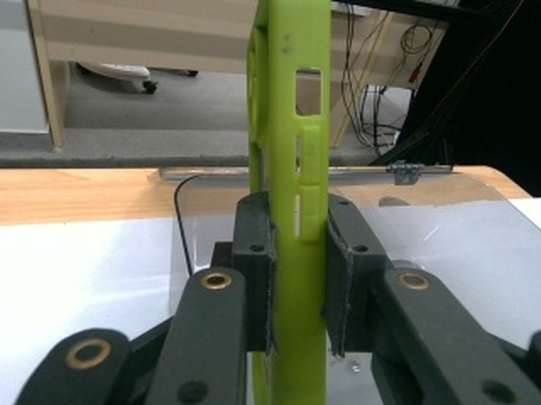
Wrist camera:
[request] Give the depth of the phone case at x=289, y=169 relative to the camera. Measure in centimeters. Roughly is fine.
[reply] That's 9 centimeters.
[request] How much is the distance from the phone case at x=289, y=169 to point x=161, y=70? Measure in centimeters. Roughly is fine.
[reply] The distance is about 214 centimeters.
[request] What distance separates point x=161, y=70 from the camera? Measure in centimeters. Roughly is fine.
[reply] About 200 centimeters.
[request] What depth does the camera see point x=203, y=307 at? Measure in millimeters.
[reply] Roughly 64 millimeters.
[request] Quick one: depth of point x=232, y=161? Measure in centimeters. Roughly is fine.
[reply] Approximately 151 centimeters.
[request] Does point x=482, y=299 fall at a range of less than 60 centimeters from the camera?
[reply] Yes
